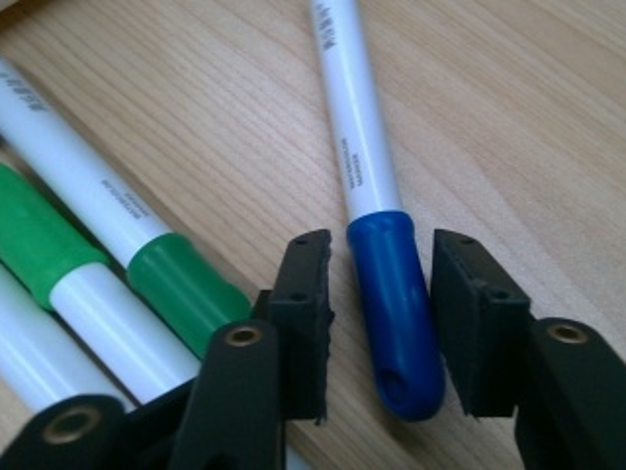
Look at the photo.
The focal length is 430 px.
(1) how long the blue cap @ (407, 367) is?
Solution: 4 centimetres
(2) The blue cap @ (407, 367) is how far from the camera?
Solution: 8 centimetres
